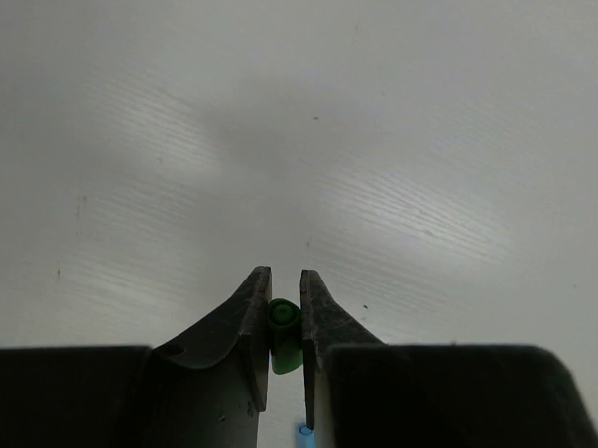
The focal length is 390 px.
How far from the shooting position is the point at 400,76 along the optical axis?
0.672 feet

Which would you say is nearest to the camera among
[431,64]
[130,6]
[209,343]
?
[209,343]

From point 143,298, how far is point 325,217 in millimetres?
109

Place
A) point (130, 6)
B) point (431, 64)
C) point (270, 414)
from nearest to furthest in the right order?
point (130, 6)
point (431, 64)
point (270, 414)

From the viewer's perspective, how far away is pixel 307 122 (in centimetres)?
20.3

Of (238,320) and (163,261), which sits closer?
(238,320)

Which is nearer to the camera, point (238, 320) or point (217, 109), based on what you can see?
point (238, 320)

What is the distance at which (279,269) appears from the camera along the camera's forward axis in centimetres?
21.7

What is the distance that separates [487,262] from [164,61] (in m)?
0.212

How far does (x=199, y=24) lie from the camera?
7.33 inches

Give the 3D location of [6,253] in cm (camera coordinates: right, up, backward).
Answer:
(-14.7, -1.5, -19.4)

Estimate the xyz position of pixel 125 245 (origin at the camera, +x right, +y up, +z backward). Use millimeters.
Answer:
(-91, -11, -202)

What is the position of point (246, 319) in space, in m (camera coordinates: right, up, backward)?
(-0.013, -0.023, -0.092)

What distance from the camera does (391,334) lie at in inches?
9.29

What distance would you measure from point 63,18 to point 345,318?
0.612ft

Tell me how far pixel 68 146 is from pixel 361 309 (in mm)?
178

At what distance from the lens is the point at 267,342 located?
116mm

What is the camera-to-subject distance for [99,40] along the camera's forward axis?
18.2cm

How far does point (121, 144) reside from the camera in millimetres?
192

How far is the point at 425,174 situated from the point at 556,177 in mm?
85

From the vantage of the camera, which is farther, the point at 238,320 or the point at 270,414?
the point at 270,414

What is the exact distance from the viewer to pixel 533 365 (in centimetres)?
3.2

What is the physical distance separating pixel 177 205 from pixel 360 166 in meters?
0.100
